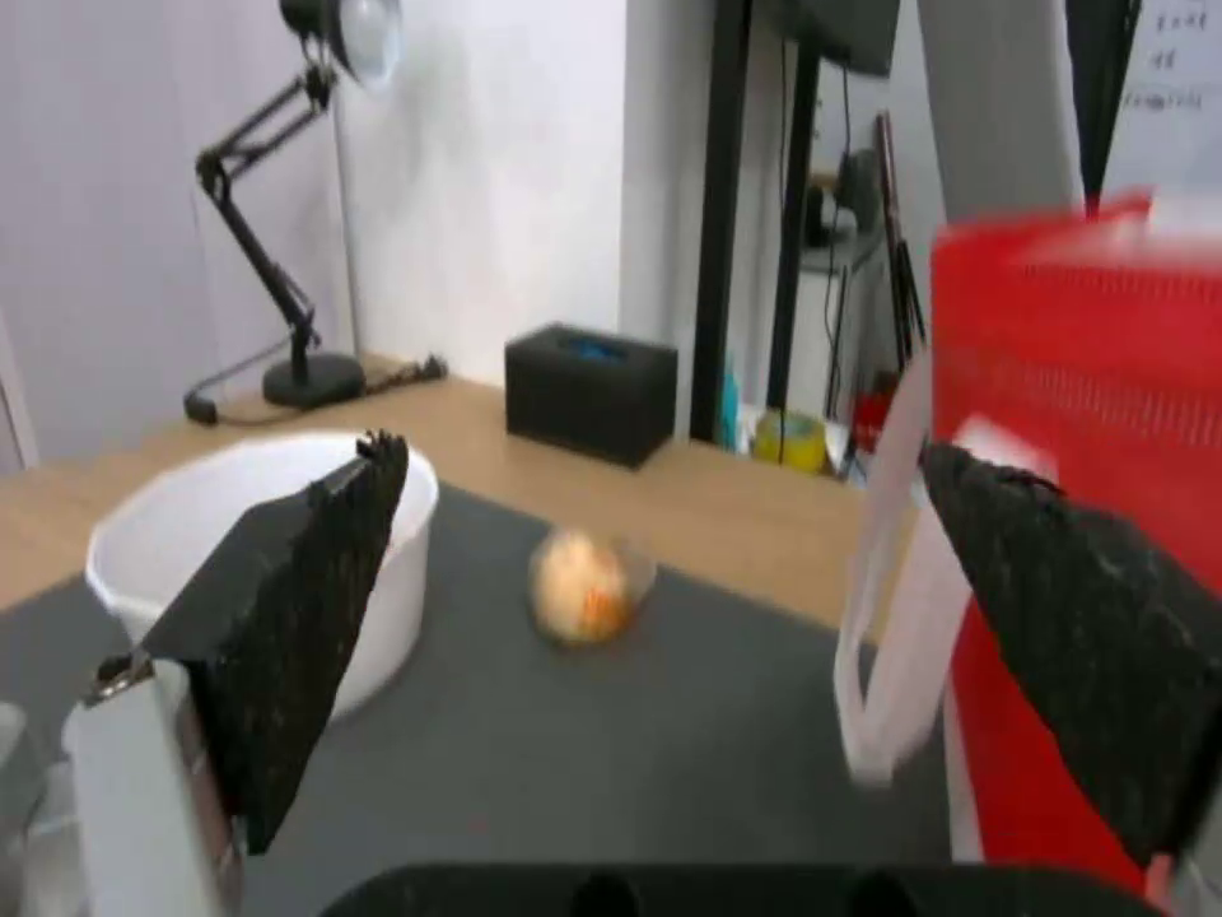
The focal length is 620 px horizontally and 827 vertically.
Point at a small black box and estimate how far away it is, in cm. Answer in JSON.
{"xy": [592, 392], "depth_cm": 77.4}
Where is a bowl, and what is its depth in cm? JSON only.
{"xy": [150, 545], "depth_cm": 45.9}
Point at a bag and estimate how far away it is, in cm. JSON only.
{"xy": [1076, 367], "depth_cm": 15.5}
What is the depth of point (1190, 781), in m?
0.070
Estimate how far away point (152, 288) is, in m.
1.170
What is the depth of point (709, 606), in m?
0.556
